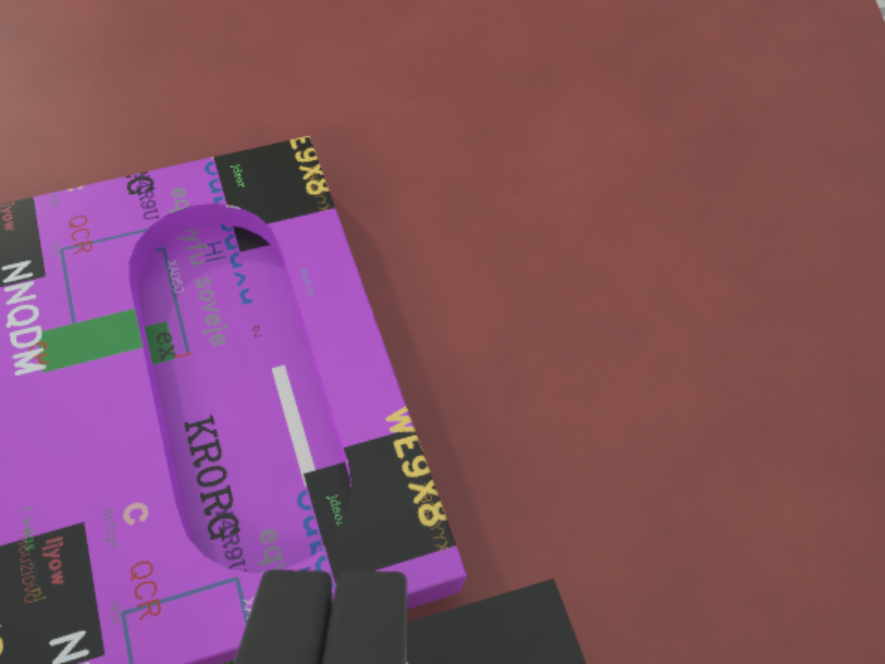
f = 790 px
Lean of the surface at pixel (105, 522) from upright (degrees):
90
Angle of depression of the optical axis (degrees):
59
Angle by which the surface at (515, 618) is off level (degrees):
0
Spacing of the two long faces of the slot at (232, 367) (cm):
5.0
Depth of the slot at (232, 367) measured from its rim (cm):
1.1
